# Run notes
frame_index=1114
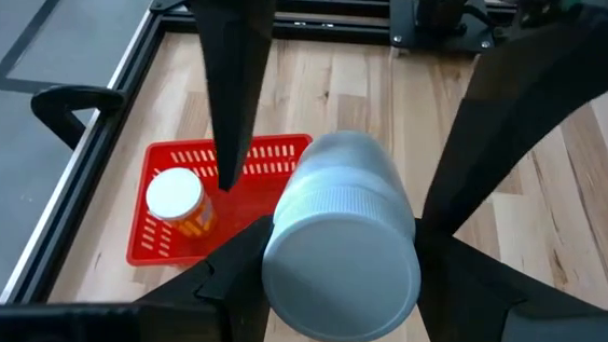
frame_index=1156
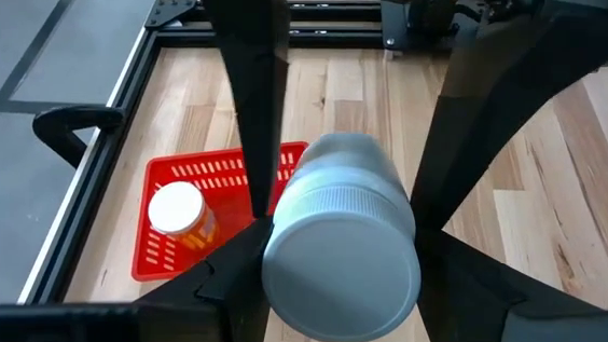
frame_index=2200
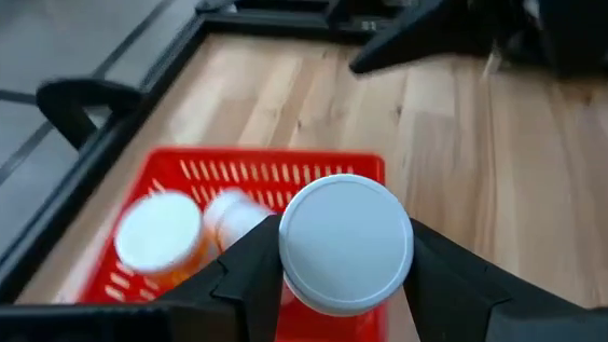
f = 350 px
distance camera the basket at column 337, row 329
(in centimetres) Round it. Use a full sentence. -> From the viewpoint of this photo, the basket at column 337, row 329 is 20 cm away.
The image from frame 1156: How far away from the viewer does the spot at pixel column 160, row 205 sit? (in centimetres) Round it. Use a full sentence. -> Looking through the camera, the spot at pixel column 160, row 205 is about 29 cm away.
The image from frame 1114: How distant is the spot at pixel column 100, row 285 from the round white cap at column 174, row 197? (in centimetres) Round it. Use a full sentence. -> The vector from the round white cap at column 174, row 197 to the spot at pixel column 100, row 285 has a length of 12 cm.
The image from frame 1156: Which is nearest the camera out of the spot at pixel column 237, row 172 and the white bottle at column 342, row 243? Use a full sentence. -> When the spot at pixel column 237, row 172 and the white bottle at column 342, row 243 are compared by distance to the camera, the closer is the white bottle at column 342, row 243.
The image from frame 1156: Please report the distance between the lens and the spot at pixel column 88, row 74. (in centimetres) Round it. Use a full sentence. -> The spot at pixel column 88, row 74 has a depth from the camera of 172 cm.
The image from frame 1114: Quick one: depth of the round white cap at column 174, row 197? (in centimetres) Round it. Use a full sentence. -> Looking through the camera, the round white cap at column 174, row 197 is about 28 cm away.
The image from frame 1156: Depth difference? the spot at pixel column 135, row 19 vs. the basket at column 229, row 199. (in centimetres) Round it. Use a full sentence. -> Subtracting the depth of the basket at column 229, row 199 from that of the spot at pixel column 135, row 19 gives 156 cm.
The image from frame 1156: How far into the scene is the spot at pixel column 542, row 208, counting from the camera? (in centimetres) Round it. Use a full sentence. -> Judging by eye, the spot at pixel column 542, row 208 is 34 cm from the camera.
